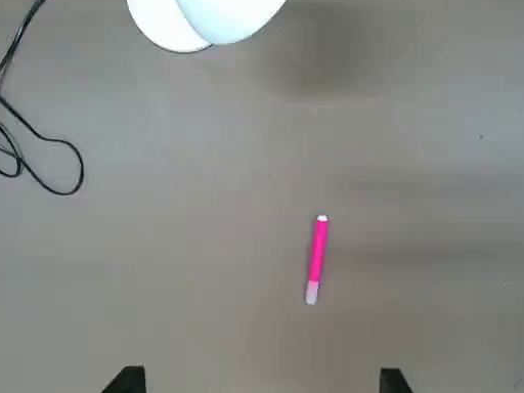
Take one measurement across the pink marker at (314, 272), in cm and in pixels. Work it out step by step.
Actual span ≈ 13.5 cm
Edge pixels: (310, 304), (323, 215)
Apparent span = √((323 - 310)² + (304 - 215)²) = 90 px
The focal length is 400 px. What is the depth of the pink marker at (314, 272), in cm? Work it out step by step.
Distance = focal length × actual span / apparent span = 400 × 13.5 / 90 = 60.0 cm
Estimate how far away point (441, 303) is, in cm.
60.6
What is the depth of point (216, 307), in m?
0.607
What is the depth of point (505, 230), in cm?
58.1
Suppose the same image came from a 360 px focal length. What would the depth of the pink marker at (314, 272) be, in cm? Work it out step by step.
Distance = focal length × actual span / apparent span = 360 × 13.5 / 90 = 54.0 cm
